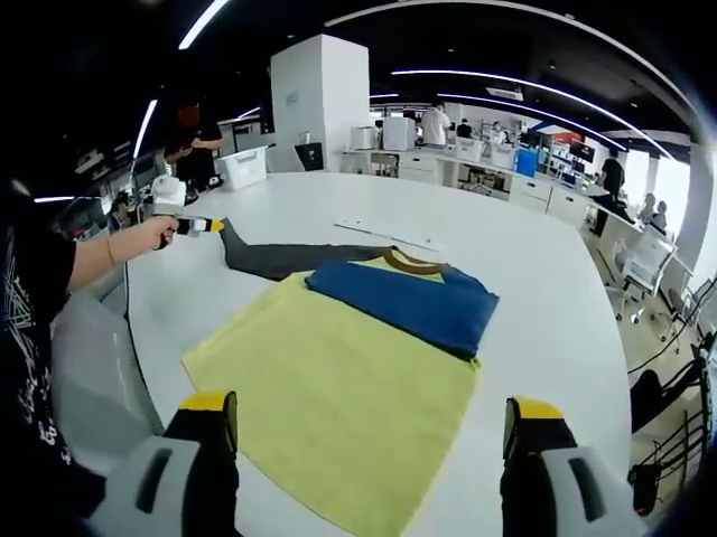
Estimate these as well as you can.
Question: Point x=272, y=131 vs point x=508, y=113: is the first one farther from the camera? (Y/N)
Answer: N.

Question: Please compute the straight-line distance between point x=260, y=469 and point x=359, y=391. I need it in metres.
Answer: About 0.14 m apart.

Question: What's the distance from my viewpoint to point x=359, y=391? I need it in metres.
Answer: Looks like 0.25 m.

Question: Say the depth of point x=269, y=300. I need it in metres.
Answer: Looks like 0.37 m.

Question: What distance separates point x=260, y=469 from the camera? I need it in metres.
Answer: Close to 0.17 m.

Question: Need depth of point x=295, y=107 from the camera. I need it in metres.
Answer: The camera is 2.23 m from point x=295, y=107.

